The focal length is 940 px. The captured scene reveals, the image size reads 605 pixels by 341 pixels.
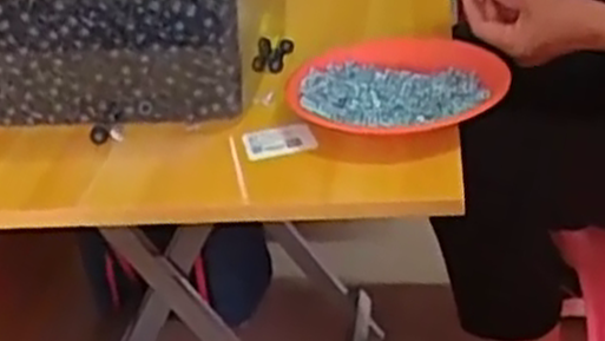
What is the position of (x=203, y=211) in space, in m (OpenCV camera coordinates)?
(-0.075, 0.031, 0.723)

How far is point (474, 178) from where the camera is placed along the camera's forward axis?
91.4 centimetres

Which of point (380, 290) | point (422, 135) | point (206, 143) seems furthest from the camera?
point (380, 290)

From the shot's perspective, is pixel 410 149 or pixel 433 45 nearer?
pixel 410 149

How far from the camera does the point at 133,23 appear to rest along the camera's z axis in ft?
2.57

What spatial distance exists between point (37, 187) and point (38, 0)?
155 mm

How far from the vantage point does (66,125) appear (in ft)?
2.79

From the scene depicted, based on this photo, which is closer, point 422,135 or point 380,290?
point 422,135

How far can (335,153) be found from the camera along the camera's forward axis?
76.0cm

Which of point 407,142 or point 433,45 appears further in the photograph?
point 433,45

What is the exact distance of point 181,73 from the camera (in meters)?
0.81

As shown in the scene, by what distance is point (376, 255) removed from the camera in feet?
4.54

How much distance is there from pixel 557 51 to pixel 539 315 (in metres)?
0.28

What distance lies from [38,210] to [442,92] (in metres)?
0.35

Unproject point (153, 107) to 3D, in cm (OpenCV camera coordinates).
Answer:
(-13.1, -5.6, 83.4)

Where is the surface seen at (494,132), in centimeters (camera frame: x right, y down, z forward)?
(18.6, -3.7, 89.7)

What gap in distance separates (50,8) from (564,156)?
49.1cm

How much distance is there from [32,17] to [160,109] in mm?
132

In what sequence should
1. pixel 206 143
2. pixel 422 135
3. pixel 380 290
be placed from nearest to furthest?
pixel 422 135, pixel 206 143, pixel 380 290

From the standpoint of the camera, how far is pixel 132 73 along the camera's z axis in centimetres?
81.5

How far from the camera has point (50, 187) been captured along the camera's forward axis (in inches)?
29.65

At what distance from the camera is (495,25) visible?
870 millimetres

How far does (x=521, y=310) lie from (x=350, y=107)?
1.021 ft
